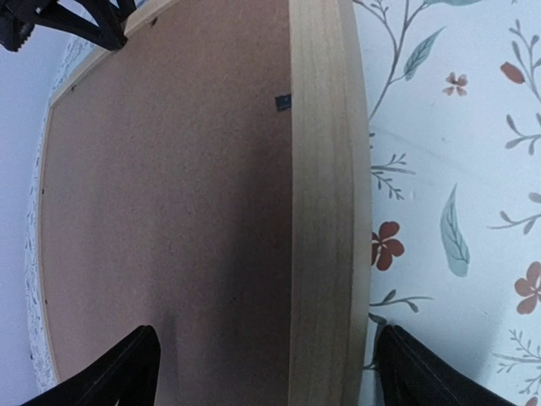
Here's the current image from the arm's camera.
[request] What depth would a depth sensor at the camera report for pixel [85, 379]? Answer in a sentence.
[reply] In this image, the depth of pixel [85, 379] is roughly 0.054 m.
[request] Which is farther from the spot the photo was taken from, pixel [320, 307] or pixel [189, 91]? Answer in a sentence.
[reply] Comparing how far pixel [320, 307] and pixel [189, 91] are from the camera, the farther is pixel [189, 91].
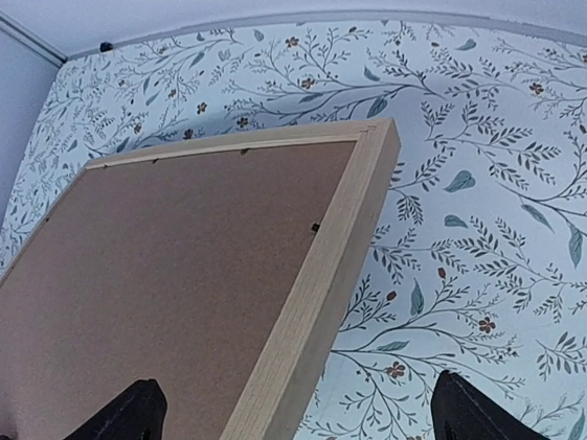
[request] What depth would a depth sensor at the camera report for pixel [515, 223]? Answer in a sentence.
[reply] In this image, the depth of pixel [515, 223] is roughly 0.284 m.
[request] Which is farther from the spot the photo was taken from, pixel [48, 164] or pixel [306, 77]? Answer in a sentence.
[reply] Comparing how far pixel [48, 164] and pixel [306, 77] are from the camera, the farther is pixel [48, 164].
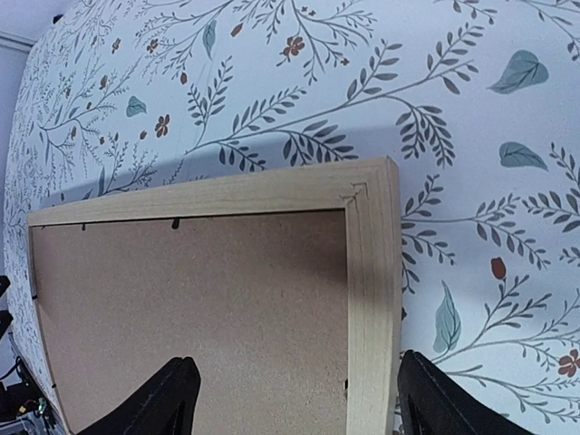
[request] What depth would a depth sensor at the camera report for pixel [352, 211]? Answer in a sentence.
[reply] In this image, the depth of pixel [352, 211] is roughly 0.116 m.
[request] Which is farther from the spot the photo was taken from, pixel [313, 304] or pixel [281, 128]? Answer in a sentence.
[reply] Comparing how far pixel [313, 304] and pixel [281, 128] are from the camera, the farther is pixel [281, 128].
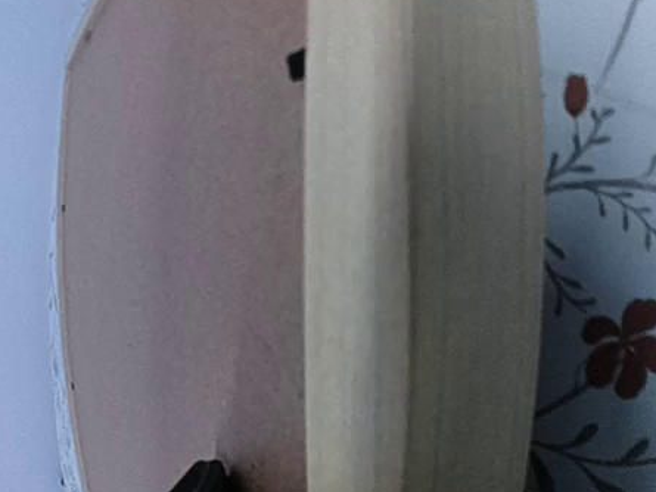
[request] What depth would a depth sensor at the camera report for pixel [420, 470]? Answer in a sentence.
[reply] In this image, the depth of pixel [420, 470] is roughly 0.061 m.
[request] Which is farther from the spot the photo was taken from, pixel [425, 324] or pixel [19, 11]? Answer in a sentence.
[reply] Comparing how far pixel [425, 324] and pixel [19, 11] are from the camera, the farther is pixel [19, 11].
